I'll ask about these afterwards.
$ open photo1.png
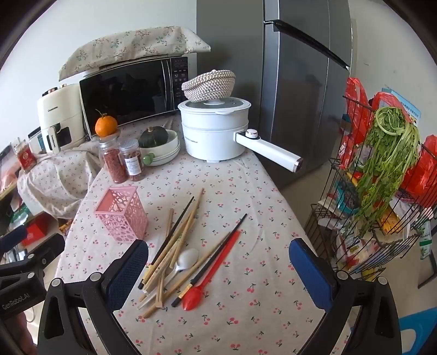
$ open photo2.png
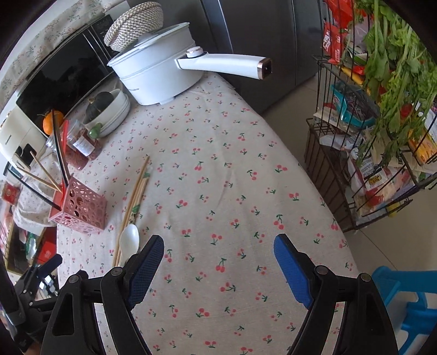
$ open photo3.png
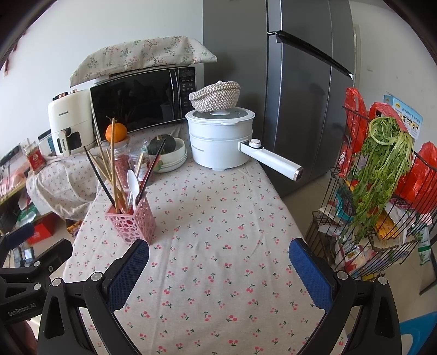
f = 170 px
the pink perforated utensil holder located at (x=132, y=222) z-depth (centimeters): 29.0
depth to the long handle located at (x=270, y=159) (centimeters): 43.4
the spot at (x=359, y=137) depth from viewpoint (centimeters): 27.5
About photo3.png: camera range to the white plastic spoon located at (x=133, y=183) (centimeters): 30.2
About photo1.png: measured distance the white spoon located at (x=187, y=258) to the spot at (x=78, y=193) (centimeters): 65.7
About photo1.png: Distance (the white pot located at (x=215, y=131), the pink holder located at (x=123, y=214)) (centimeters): 33.2
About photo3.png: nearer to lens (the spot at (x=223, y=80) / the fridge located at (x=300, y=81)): fridge located at (x=300, y=81)
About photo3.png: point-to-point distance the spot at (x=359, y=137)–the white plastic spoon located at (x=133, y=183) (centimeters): 50.7
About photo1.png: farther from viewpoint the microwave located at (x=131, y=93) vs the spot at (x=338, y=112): spot at (x=338, y=112)
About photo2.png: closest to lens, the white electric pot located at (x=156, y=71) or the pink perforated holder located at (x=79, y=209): pink perforated holder
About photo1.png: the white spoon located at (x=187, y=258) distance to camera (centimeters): 28.7
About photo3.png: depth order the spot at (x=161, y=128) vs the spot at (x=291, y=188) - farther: spot at (x=291, y=188)
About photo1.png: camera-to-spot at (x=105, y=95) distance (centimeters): 44.1
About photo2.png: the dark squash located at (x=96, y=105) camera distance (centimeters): 32.6
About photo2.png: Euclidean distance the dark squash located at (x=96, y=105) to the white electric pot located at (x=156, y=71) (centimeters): 20.4
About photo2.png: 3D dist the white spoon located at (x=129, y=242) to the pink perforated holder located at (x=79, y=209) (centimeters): 11.0
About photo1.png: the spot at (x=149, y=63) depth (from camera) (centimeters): 45.8
